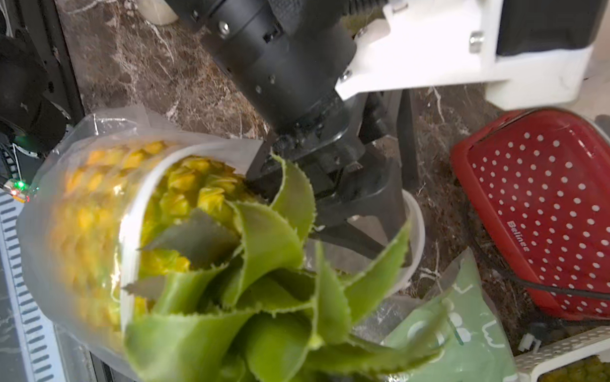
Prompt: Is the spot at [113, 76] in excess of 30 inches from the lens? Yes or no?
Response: no

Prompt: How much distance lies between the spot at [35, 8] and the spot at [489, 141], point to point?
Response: 25.5 inches

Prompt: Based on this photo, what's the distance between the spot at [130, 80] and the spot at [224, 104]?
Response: 5.3 inches

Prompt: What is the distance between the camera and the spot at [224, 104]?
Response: 19.2 inches

